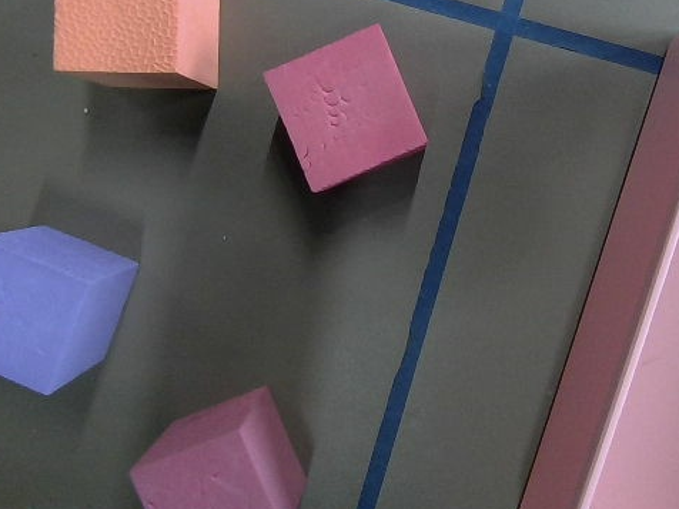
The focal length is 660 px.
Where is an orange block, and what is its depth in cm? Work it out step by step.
Location: (137, 4)
Edges: (54, 14), (218, 17)
Size in pixels = √((218 − 54)² + (17 − 14)²) = 164 px
Actual size ≈ 8.1 cm
Depth = focal length × actual size / size in pixels = 660 × 8.1 / 164 = 32.6 cm
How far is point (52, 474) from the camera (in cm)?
38.0
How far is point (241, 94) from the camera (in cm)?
37.0
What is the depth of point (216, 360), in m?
0.375
